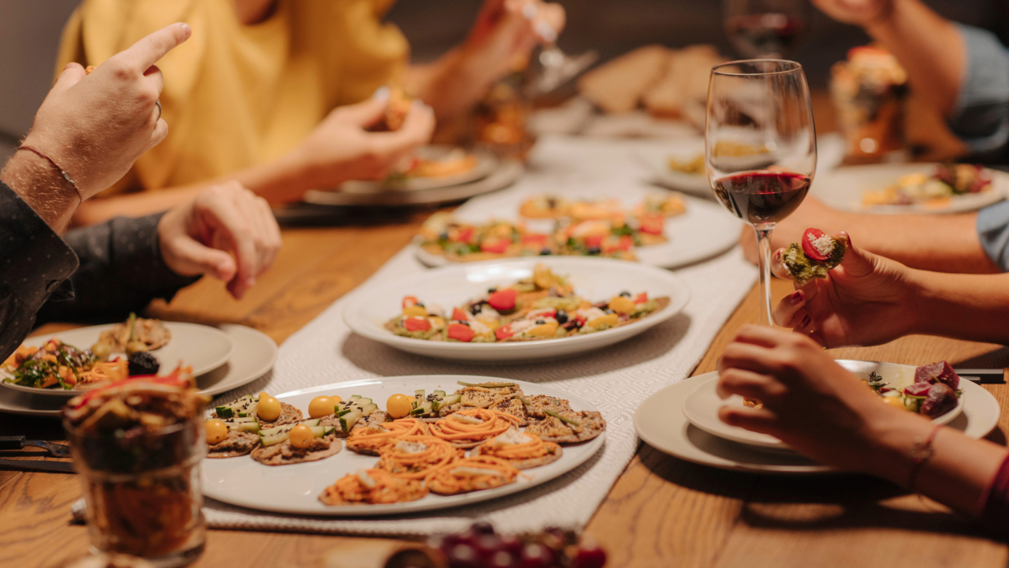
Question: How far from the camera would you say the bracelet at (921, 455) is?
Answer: 85.8 centimetres.

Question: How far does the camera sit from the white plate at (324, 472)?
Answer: 95.1 centimetres.

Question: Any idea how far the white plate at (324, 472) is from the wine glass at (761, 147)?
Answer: 45.5 centimetres.

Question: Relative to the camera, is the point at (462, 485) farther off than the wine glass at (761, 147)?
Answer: No.

